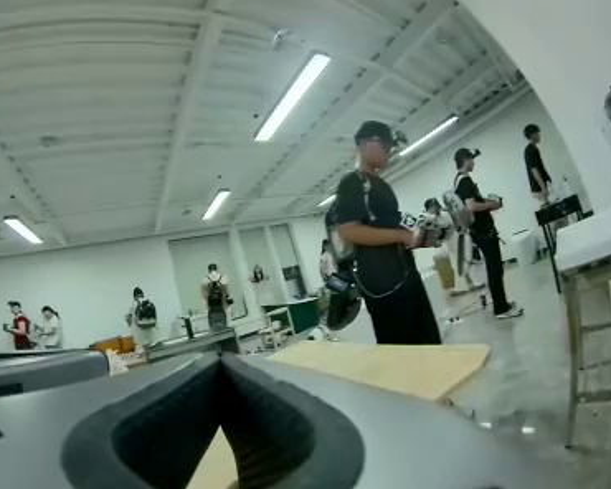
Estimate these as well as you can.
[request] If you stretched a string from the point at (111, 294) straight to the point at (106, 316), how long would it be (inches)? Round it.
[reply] About 16 in, straight-line.
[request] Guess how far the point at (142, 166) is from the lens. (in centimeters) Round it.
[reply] Close to 258 cm.
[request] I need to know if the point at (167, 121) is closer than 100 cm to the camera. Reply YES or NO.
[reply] NO
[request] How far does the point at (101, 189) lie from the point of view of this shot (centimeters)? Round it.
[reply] Around 257 cm.
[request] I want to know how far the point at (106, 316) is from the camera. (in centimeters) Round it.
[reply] Somewhere near 329 cm.
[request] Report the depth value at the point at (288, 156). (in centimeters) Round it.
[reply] 387 cm.
